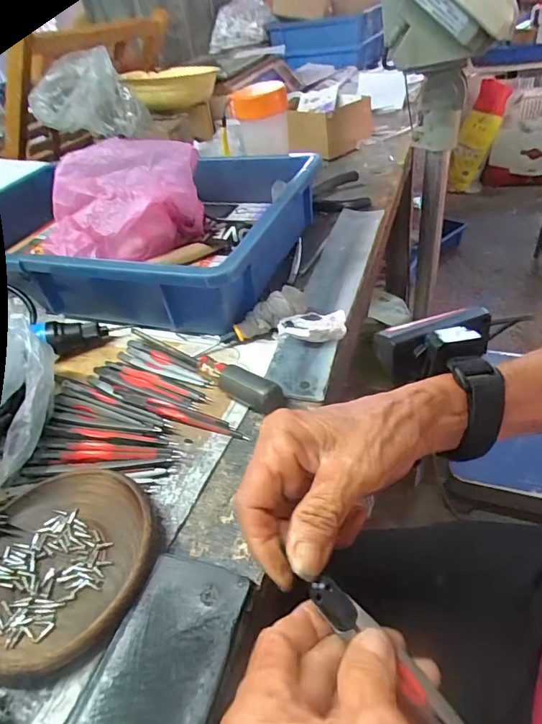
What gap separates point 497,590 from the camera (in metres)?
0.329

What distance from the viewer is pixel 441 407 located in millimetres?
252

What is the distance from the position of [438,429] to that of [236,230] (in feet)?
1.123

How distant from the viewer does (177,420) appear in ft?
1.150

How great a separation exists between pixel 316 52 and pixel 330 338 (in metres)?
1.263

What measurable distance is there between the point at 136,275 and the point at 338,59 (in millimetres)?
1272

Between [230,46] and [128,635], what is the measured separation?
5.008 ft

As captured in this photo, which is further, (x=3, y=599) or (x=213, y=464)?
(x=213, y=464)

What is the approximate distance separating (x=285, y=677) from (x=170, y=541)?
12.8cm

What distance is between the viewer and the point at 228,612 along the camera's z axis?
0.767 ft

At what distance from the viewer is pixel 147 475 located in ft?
1.039

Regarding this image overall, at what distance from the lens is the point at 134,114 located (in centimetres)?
75.5

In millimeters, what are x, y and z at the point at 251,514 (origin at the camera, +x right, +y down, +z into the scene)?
(-9, 71, 217)

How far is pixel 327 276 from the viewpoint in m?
0.484

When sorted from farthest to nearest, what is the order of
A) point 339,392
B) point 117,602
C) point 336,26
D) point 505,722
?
point 336,26 → point 339,392 → point 505,722 → point 117,602

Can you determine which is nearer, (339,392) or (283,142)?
(339,392)

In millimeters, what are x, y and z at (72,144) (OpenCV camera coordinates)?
(-454, -498, 1067)

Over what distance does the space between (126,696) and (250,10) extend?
1.575 metres

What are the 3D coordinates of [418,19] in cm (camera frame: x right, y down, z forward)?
(16.9, -39.4, 53.5)

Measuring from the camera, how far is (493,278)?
164.7cm

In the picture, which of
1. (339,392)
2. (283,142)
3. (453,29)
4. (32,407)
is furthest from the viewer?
(283,142)

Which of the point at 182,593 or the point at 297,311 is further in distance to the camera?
the point at 297,311

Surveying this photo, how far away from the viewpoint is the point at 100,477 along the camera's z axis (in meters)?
0.303
